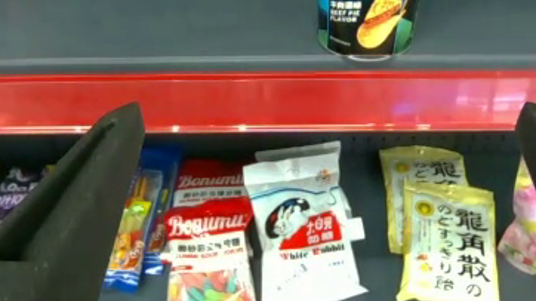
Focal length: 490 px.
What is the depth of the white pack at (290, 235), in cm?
67.9
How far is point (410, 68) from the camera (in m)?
0.32
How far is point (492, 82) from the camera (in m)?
0.32
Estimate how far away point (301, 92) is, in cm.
31.3
